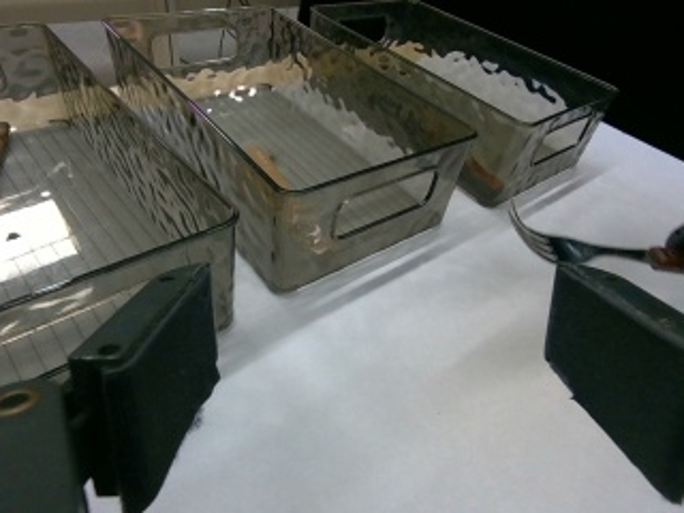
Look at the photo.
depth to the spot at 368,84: 365mm
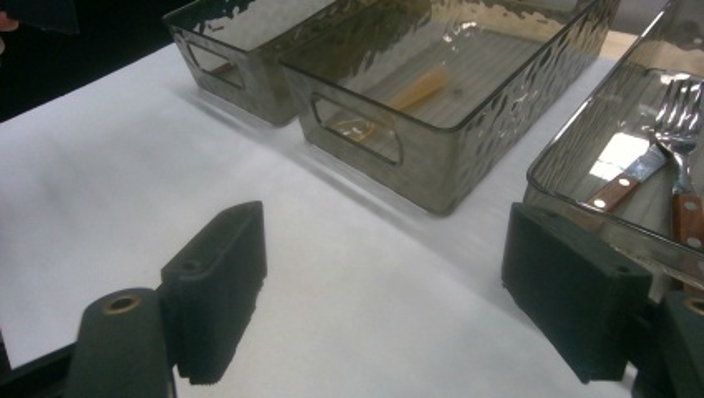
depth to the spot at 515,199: 247mm
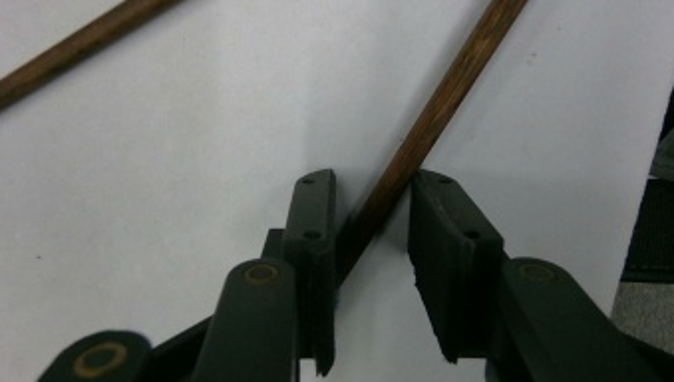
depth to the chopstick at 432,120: 103mm
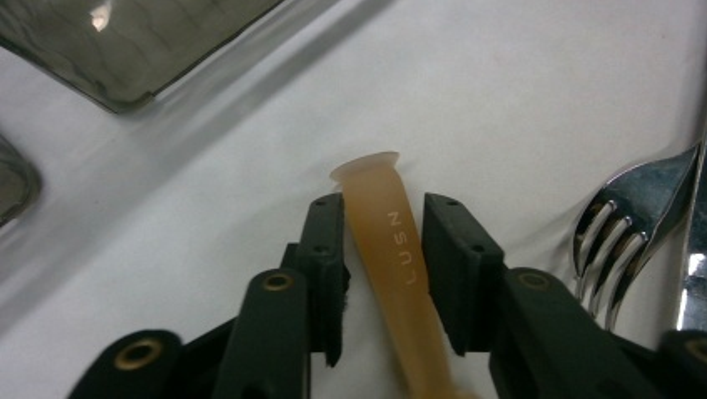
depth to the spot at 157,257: 110mm
